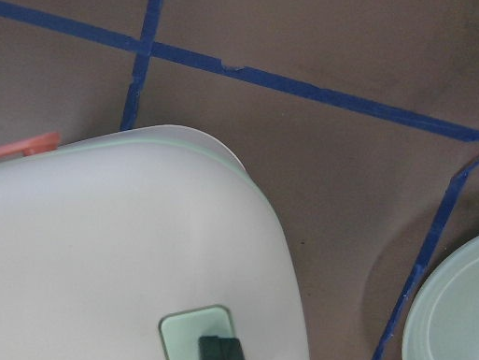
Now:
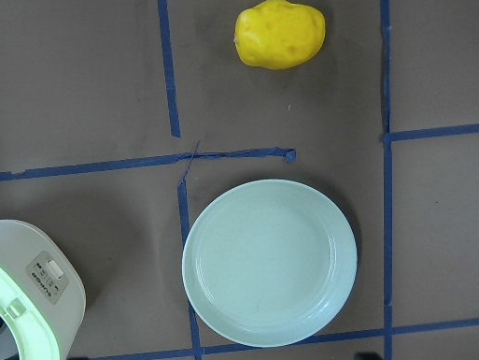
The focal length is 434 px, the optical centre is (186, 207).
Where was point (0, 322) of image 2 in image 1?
hidden
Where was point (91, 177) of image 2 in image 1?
[337, 115]
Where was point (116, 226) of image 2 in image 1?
[335, 201]
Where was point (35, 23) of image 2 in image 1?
out of view
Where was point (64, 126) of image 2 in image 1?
[336, 21]
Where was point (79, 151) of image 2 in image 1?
[339, 70]
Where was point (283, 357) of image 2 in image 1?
out of view
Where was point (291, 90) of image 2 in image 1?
out of view
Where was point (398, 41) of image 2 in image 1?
out of view
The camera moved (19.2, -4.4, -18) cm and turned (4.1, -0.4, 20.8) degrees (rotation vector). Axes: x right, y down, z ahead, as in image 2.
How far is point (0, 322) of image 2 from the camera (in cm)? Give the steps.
Match in image 1: hidden, so can't triangulate
Depth by eye ≈ 45.4 cm
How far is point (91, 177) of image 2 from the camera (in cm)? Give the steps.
Match in image 1: (337, 115)
Lens distortion: small
Without the rotation = (337, 115) rotated by (-4.1, 0.4, -20.8) degrees = (301, 99)
Disparity in x = 301 - 91 = 210 px
Pixels from centre = 301 - 186 = 115 px
Depth = (focal length × move right - pixels from centre × move ahead) / disparity = (434 × 19.2 - 115 × (-18)) / 210 = (8332.8 - (-2070)) / 210 = 10402.8 / 210 = 49.5 cm
